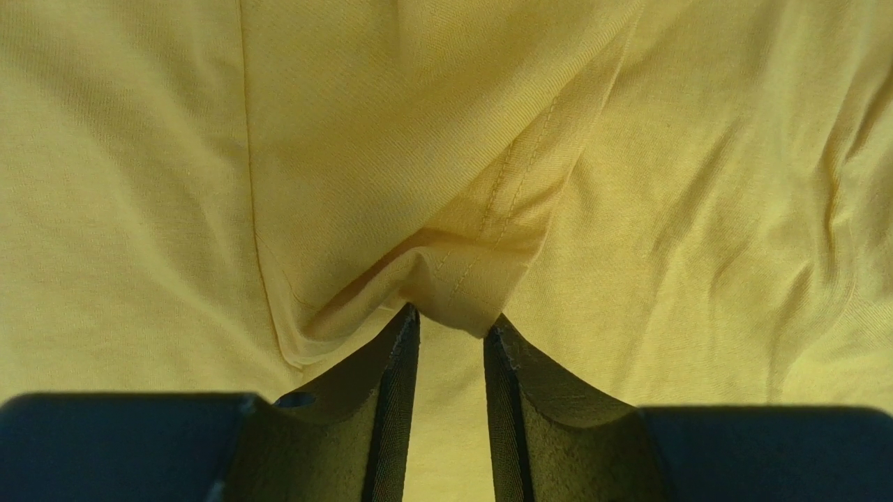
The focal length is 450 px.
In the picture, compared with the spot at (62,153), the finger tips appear lower.
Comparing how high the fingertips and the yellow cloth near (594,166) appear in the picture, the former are lower.
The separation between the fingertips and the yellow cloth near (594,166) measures 66 mm.
